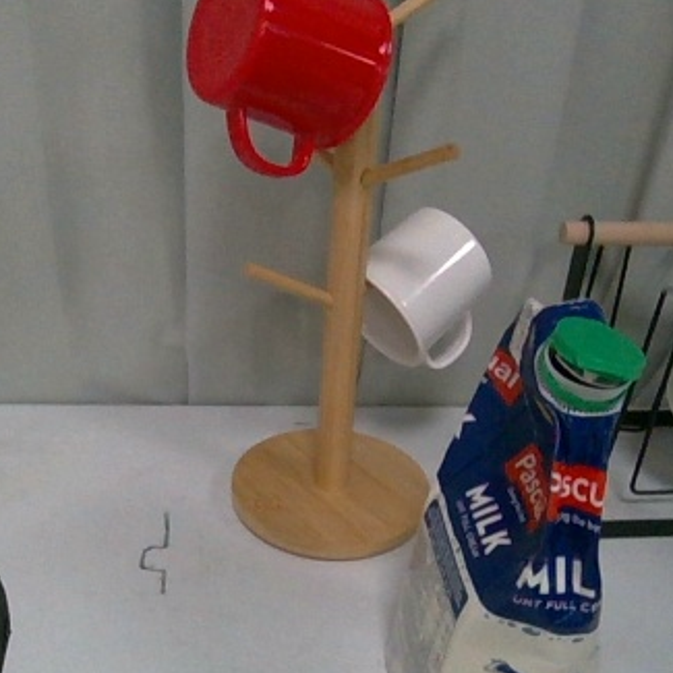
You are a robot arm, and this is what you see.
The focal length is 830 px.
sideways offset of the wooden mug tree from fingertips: right: 42 millimetres
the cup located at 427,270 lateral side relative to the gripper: right
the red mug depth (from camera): 346 millimetres
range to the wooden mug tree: 520 millimetres
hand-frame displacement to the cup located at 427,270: right: 88 millimetres, then down: 94 millimetres, then forward: 360 millimetres
